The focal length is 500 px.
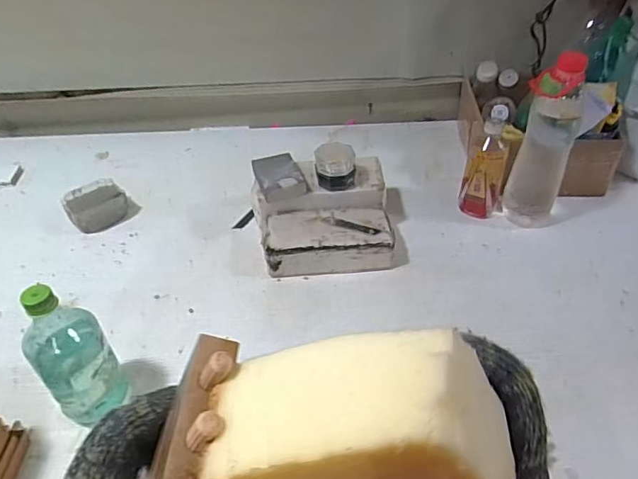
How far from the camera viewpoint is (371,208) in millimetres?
853

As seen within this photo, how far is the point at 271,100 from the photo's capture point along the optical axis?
121.5cm

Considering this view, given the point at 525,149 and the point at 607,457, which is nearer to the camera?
the point at 607,457

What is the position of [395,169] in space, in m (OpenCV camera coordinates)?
(0.165, -0.150, 1.065)

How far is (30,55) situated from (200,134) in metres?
0.410

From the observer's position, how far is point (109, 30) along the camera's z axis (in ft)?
3.739

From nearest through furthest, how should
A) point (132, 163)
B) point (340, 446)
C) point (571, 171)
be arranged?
1. point (340, 446)
2. point (571, 171)
3. point (132, 163)

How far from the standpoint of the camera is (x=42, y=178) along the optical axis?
1.072 meters

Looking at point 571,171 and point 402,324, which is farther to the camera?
point 571,171

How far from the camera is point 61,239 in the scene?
3.014ft

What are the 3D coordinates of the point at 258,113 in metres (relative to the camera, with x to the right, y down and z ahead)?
(-0.147, -0.311, 1.233)

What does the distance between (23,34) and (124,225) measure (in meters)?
0.556

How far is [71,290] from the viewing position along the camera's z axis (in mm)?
812

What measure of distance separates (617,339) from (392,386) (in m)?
0.701

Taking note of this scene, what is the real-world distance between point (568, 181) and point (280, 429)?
98.7cm

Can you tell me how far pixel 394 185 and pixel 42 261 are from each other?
667 millimetres

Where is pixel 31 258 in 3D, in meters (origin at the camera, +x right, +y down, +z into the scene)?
(-0.496, 0.034, 0.880)

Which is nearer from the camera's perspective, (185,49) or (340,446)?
(340,446)

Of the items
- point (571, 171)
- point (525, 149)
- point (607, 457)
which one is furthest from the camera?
point (571, 171)

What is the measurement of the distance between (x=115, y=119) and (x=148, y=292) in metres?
0.617

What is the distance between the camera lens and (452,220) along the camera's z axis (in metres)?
0.931

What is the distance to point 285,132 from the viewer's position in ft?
3.984

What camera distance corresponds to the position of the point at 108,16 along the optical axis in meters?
1.124
